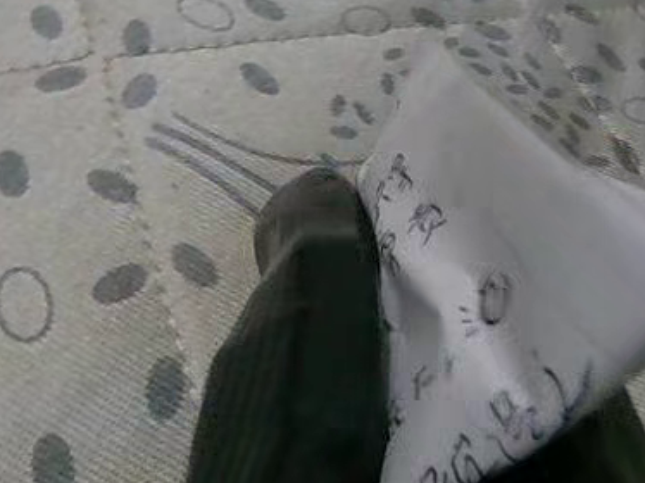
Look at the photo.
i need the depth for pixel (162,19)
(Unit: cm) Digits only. 12.5
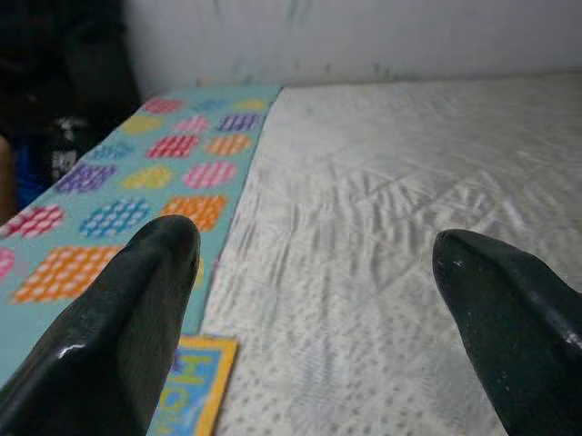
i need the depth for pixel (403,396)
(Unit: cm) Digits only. 40.2
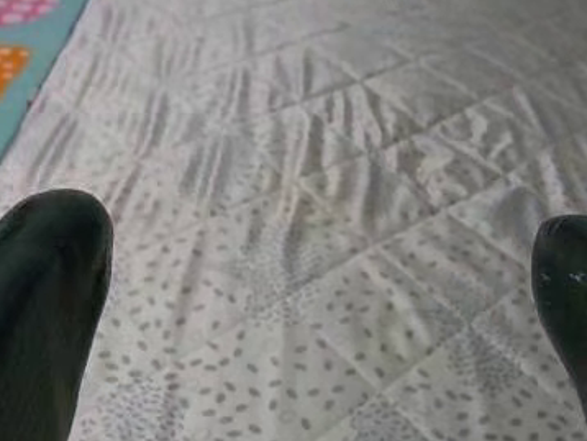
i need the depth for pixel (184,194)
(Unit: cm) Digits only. 56.5
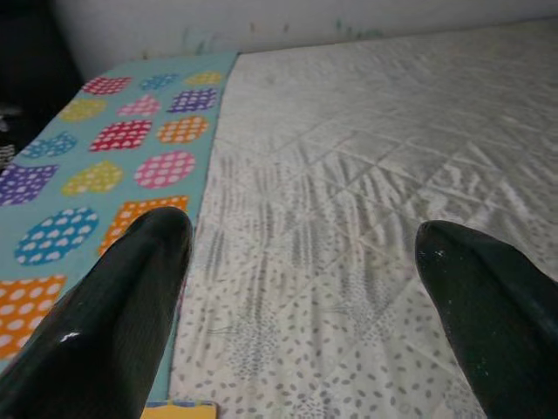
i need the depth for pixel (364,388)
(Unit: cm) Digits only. 36.7
